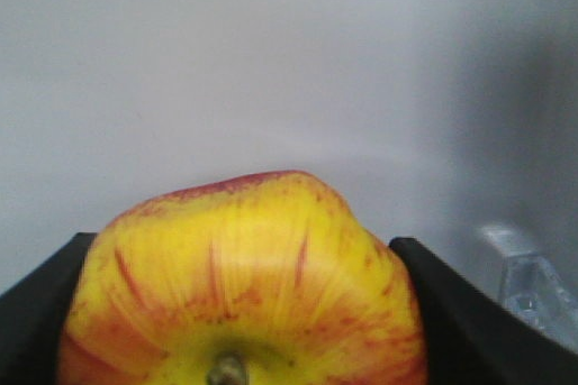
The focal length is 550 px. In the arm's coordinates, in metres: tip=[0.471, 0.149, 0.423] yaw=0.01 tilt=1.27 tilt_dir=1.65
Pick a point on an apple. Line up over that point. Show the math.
Apple: pixel (238, 301)
Going straight down, the gripper lands at: (249, 273)
Gap right in the picture ≈ 0.003 m
Gap up in the picture ≈ -0.024 m
Picture right, in the arm's axes = (cos(yaw), sin(yaw)) = (cos(0.01), sin(0.01)) = (1.000, 0.010)
Picture up, in the arm's axes = (-sin(yaw), cos(yaw)) = (-0.010, 1.000)
Move = gap right × picture right + gap up × picture up = 0.003 × (1.000, 0.010) + (-0.024) × (-0.010, 1.000) = (0.003, -0.024) m
New position = tip + move = (0.471, 0.149) + (0.003, -0.024) = (0.474, 0.125) m
Distance to move = √(0.003² + (-0.024)²) = 0.024 m
Lined up to begin with (within 0.02 m)? 0.024 ≥ 0.02, so no
